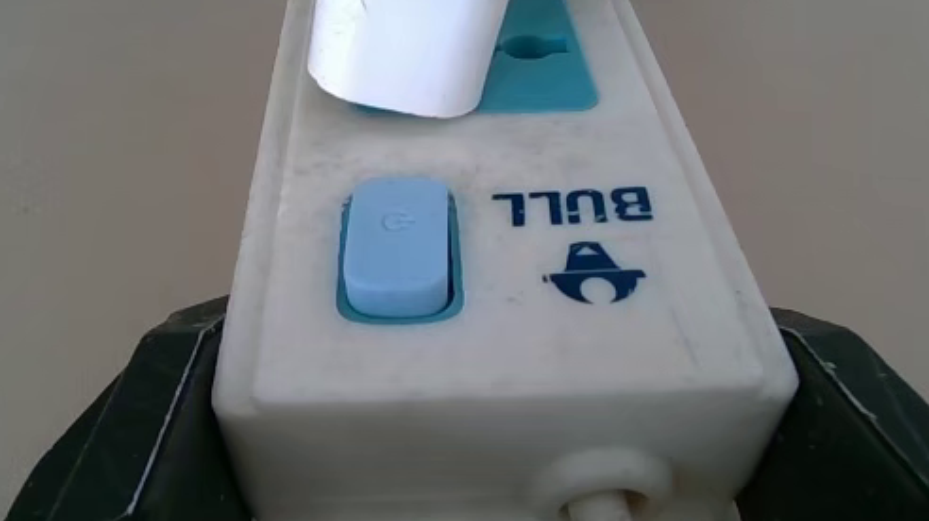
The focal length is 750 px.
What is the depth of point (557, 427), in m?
0.07
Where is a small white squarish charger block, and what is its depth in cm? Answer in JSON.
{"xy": [499, 319], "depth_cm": 7.3}
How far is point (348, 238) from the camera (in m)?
0.08
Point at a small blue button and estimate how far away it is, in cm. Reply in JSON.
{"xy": [399, 240], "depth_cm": 7.6}
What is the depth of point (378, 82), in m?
0.09
